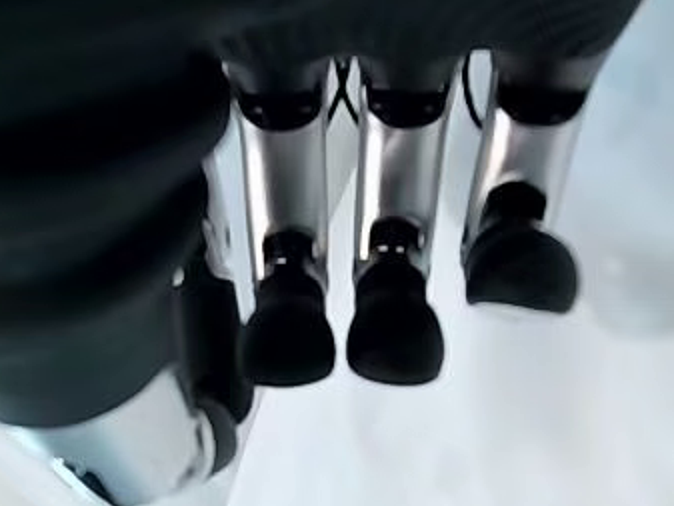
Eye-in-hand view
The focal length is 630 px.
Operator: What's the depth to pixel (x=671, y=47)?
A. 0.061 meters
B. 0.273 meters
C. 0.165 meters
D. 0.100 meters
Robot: C
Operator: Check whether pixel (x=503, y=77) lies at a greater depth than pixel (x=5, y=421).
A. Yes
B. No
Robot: A
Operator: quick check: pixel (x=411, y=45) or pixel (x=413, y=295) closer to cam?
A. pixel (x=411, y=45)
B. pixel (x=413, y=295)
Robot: A
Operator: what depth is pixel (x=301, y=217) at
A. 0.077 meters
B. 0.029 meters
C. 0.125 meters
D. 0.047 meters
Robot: C
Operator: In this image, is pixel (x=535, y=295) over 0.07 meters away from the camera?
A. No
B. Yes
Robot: B
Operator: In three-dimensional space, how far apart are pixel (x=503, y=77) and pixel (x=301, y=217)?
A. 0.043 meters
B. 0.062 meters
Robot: A
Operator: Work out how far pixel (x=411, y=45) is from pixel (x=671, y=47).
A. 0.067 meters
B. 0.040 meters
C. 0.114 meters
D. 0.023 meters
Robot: C
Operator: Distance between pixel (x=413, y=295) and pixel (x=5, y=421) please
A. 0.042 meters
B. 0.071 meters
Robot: B
